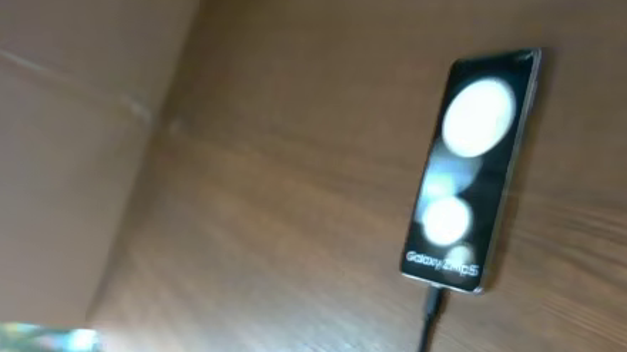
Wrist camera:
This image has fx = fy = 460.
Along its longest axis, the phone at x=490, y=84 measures 166 millimetres.
